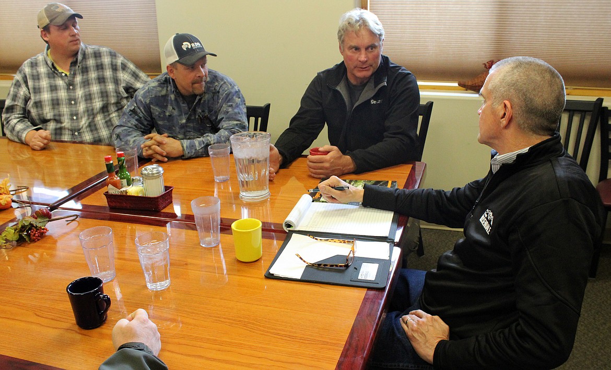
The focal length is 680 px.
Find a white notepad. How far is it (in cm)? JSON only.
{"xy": [338, 218], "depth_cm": 191.8}
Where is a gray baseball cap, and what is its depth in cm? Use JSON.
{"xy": [184, 50], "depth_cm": 255.5}
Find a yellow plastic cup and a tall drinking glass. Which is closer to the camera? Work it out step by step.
Yellow plastic cup: at (247, 239), depth ≈ 169.9 cm
Tall drinking glass: at (252, 164), depth ≈ 207.8 cm
Compare the depths: 169.9 < 207.8
Closer: yellow plastic cup
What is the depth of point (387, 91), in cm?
247.8
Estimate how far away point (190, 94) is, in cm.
268.1
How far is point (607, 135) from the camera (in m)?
2.840
